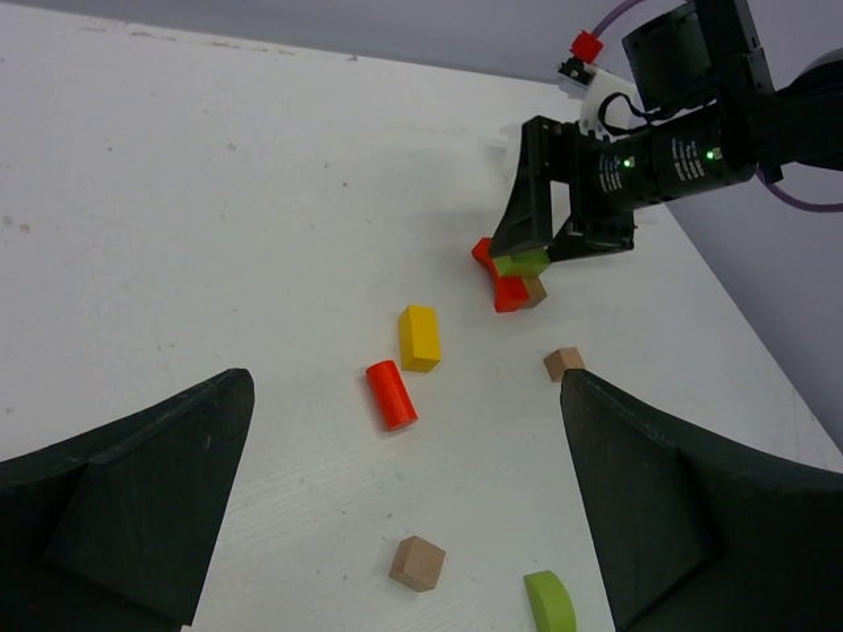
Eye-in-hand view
Query: Working left-to-right across the frame, which of the lime green block @ (x=551, y=606) and the yellow block @ (x=416, y=323) gets handled last, the yellow block @ (x=416, y=323) or the lime green block @ (x=551, y=606)?
Result: the lime green block
Query: To guide a person at the camera from the lime green block @ (x=551, y=606) to the yellow block @ (x=416, y=323), do I say go left or right?
Result: left
Query: When painting this scene from back to front, would the red block @ (x=510, y=290) be painted before the brown cube @ (x=416, y=565)?
Result: yes
Query: If the gripper must move away from the red block @ (x=510, y=290), should it shift right or left in this view?
Result: left
